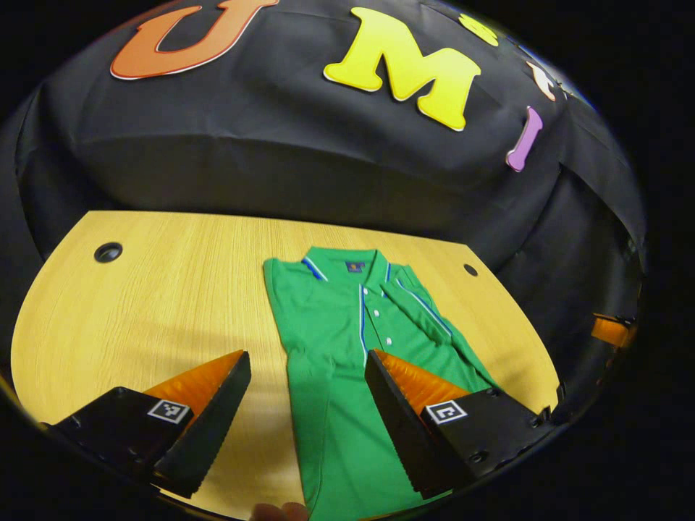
I need to know which is nearer the camera, the spot at pixel 314,171 or the spot at pixel 195,414.

spot at pixel 195,414

I need to know which is nearer the camera, the spot at pixel 311,276 or the spot at pixel 473,212.

spot at pixel 311,276

I need to know which is nearer the camera, the spot at pixel 239,147 or the spot at pixel 305,437.

spot at pixel 305,437

Determine the distance from the spot at pixel 314,171 to the spot at pixel 305,437. Measure in cm. Digits only.

45.1

Work out how far the spot at pixel 473,212 is from the spot at pixel 195,414. Measure in cm. Digits only.

75.8

From where this photo was taken, how far away is the spot at pixel 290,236? Measure in cm. Digits only.

42.6

